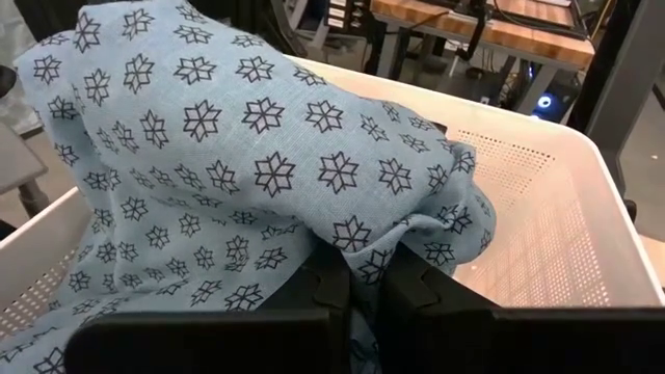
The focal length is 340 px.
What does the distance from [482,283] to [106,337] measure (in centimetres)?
37.5

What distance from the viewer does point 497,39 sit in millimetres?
1148

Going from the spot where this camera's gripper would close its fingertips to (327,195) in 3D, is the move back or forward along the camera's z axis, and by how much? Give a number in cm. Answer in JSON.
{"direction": "back", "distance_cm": 3.0}

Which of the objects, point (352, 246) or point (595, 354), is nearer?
point (595, 354)

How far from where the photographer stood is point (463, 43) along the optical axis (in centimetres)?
116.7

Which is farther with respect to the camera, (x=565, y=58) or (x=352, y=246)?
(x=565, y=58)

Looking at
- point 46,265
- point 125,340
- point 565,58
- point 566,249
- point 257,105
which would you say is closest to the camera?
point 125,340

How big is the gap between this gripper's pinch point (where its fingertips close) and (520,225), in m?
0.266

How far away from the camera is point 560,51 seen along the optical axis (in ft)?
3.587

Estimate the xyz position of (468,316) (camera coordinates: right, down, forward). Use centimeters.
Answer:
(1.7, 1.6, 4.1)

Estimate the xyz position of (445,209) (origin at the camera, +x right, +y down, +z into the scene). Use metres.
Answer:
(0.030, 0.006, 0.090)

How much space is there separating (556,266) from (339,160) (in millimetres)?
239

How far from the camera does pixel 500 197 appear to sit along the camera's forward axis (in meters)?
0.324

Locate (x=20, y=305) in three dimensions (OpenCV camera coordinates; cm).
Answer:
(-14.2, 5.5, 15.4)

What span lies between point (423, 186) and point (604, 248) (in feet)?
0.635

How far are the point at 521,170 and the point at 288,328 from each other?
321 millimetres

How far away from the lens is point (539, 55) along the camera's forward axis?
1.124 meters

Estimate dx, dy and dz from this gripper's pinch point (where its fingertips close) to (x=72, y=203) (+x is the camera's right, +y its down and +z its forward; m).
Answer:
(-0.141, -0.010, 0.060)

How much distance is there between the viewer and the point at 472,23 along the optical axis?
1118 millimetres

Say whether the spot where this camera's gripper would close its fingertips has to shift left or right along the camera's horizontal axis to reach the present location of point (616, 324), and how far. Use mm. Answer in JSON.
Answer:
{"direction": "right", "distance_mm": 20}

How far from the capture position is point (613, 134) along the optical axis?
30.4 cm

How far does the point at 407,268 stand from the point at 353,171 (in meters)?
0.025

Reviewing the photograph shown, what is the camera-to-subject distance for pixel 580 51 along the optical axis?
1.069 metres

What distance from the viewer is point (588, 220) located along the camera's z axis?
0.227 meters

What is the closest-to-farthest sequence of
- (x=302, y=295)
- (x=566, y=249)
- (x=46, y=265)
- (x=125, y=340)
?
1. (x=125, y=340)
2. (x=302, y=295)
3. (x=46, y=265)
4. (x=566, y=249)

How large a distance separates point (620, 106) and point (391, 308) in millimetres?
341

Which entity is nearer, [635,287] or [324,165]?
[324,165]
